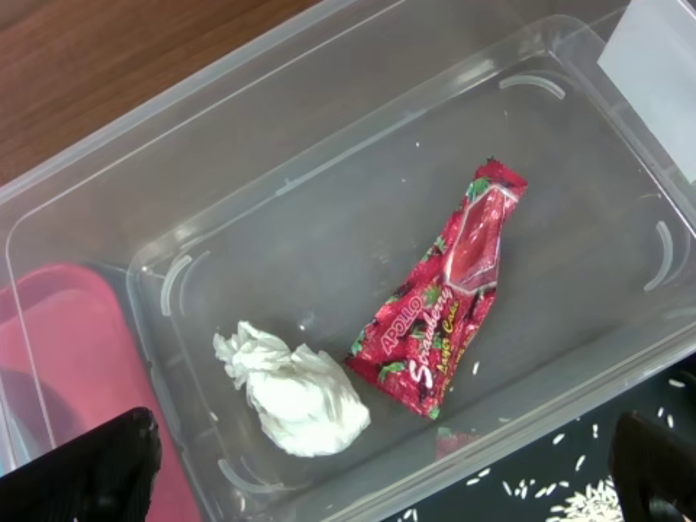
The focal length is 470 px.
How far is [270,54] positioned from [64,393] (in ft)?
0.549

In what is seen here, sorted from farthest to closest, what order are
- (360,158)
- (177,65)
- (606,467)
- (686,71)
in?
(177,65)
(360,158)
(606,467)
(686,71)

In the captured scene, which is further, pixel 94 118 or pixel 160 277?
pixel 94 118

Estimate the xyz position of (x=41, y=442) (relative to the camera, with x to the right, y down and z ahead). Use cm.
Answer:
(-11.5, 6.9, 18.6)

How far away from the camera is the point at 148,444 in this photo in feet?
0.310

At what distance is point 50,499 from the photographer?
0.225 ft

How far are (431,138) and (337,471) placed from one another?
194mm

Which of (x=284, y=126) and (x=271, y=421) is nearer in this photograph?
(x=271, y=421)

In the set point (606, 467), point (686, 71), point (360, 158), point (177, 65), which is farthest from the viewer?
point (177, 65)

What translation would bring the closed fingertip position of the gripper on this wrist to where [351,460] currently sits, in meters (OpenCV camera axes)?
(-0.005, 0.069, 0.151)

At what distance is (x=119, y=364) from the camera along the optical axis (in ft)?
0.914

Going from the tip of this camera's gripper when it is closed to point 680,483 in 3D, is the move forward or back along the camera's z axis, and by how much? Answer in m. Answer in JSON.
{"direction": "back", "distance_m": 0.026}

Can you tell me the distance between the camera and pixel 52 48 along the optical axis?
370 millimetres

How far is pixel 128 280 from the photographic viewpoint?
0.951 ft

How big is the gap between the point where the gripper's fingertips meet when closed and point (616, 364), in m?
0.097

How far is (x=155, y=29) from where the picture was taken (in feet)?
1.157

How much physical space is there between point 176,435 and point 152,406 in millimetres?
21

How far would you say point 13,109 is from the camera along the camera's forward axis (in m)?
0.363

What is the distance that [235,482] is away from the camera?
0.254 metres

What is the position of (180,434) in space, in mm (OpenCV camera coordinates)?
(-90, 94, 263)

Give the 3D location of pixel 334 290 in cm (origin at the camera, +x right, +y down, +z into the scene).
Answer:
(-0.7, 1.7, 27.0)

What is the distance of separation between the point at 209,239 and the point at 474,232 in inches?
6.28

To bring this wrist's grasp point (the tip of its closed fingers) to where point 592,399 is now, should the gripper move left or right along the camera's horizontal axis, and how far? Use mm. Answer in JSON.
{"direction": "right", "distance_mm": 69}

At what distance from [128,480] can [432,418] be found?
0.578 ft

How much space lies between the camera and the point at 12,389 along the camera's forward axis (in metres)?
0.188

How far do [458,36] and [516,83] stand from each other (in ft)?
0.158
